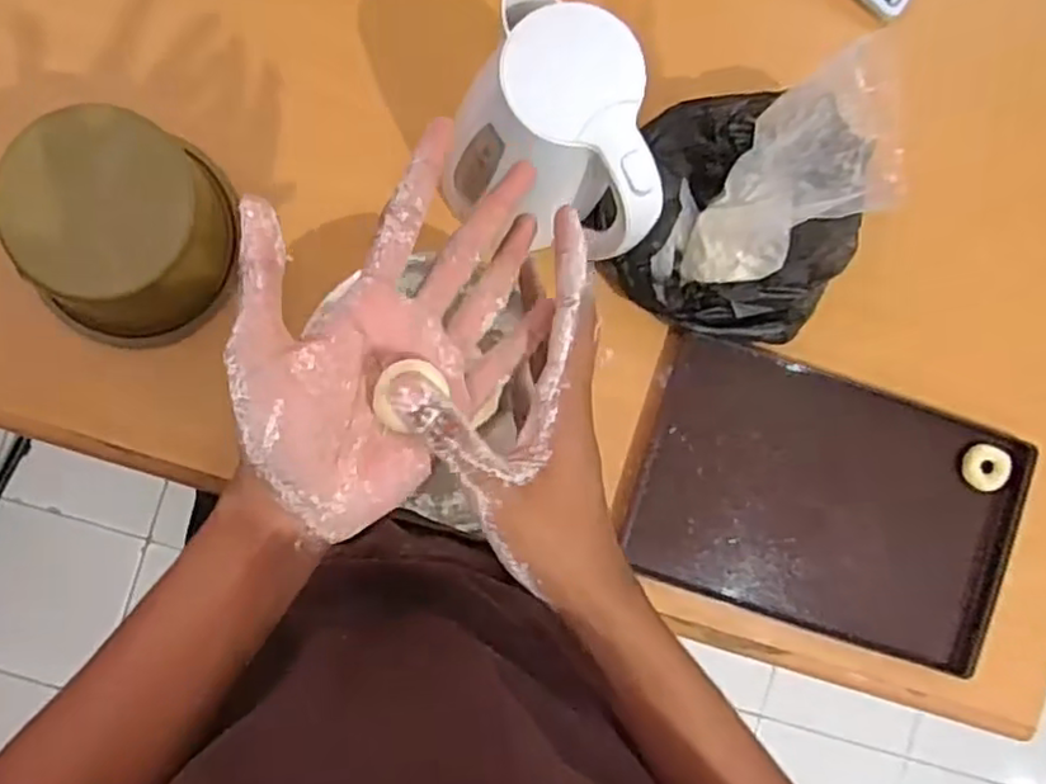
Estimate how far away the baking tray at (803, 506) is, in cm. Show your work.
Edges: (643, 423), (1012, 546)
Actual span ≈ 38.5 cm
Span in the image = √((1012 - 643)² + (546 - 423)²) = 389 px
Focal length ≈ 800 px
Distance = focal length · actual span / span in the image = 800 · 38.5 / 389 = 79.2 cm
